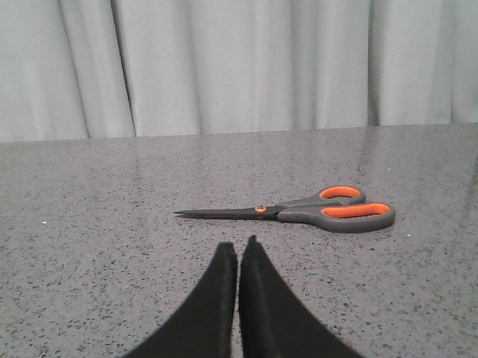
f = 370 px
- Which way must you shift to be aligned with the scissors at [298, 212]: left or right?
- right
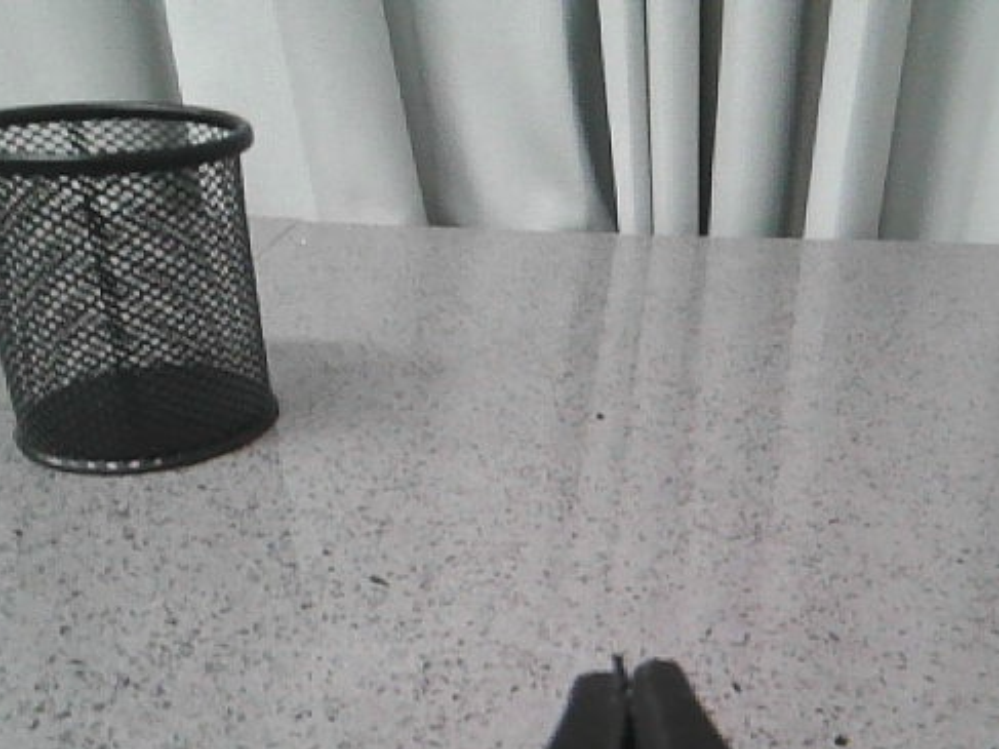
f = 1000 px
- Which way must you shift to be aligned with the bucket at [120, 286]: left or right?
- left
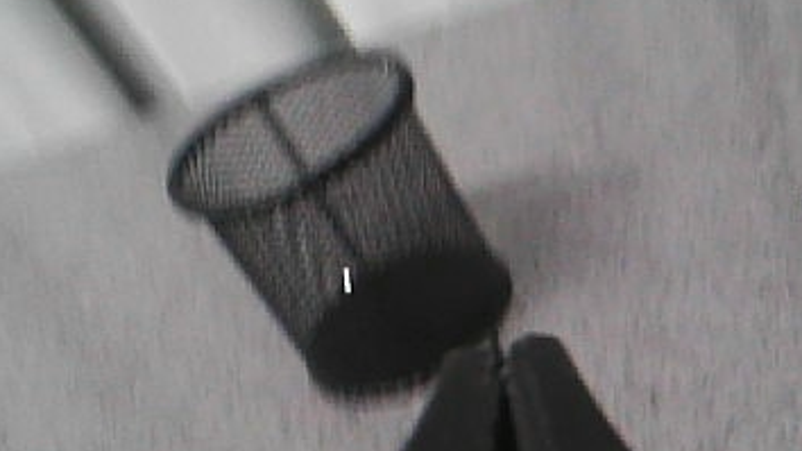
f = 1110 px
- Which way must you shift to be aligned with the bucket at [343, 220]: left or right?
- left
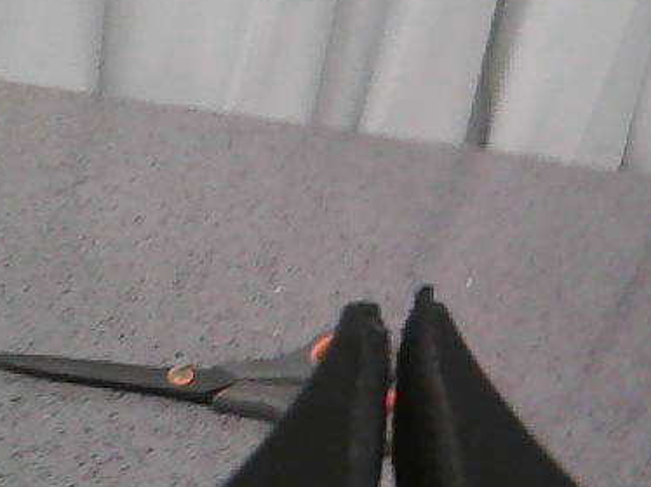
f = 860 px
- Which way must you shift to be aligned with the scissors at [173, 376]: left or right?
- left
